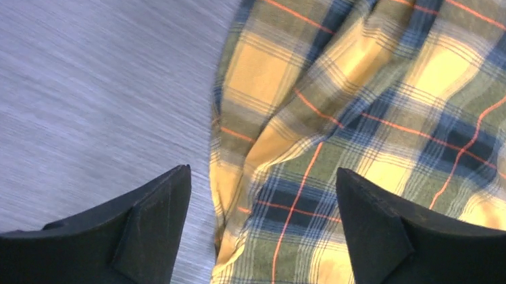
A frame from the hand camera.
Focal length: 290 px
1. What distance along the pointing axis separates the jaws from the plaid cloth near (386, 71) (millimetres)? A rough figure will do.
106
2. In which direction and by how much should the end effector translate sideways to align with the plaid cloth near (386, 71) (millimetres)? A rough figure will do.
97 to the right
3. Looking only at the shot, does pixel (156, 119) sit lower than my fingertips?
no
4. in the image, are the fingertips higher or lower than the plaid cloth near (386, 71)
lower
